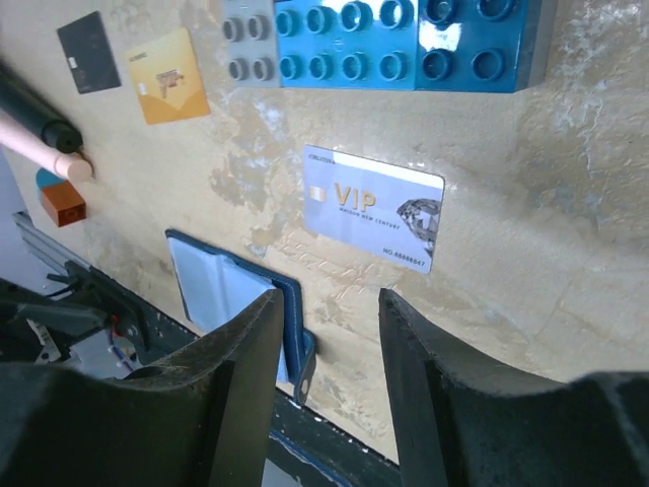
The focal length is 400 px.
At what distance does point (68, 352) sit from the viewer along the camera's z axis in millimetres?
486

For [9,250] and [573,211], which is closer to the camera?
[573,211]

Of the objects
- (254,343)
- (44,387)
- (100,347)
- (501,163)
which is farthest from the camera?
(100,347)

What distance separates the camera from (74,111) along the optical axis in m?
0.387

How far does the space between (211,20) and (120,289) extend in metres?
0.384

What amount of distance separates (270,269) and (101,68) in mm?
221

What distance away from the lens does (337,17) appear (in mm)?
140

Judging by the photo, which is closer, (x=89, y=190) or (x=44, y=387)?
(x=44, y=387)

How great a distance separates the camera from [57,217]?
45.1 centimetres

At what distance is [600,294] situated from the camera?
0.528 ft

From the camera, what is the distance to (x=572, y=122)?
144 mm

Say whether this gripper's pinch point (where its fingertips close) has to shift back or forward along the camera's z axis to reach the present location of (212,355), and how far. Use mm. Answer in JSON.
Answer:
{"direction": "back", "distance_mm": 66}

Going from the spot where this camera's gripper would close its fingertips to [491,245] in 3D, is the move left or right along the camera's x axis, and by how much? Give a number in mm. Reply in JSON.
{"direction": "right", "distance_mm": 74}

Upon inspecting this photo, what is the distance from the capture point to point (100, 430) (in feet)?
0.140

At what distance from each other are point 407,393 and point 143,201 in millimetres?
349

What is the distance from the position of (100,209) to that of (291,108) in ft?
1.079

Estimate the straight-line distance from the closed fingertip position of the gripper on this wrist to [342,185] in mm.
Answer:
89

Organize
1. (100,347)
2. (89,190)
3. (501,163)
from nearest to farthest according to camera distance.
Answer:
(501,163)
(89,190)
(100,347)

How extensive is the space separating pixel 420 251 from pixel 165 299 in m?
0.326

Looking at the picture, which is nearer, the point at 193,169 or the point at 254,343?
the point at 254,343

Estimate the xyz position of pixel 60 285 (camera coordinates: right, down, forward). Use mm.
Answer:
(-400, 53, 580)

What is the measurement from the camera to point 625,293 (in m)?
0.155

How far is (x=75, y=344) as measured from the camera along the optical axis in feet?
1.662

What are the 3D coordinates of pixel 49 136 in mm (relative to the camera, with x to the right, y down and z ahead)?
(-276, -110, 384)

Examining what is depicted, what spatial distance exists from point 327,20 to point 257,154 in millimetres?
122

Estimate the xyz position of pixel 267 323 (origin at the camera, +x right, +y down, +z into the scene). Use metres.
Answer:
(-0.019, 0.021, 0.115)

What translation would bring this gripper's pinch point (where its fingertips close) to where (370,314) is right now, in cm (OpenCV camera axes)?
(2.5, 2.2, 9.8)
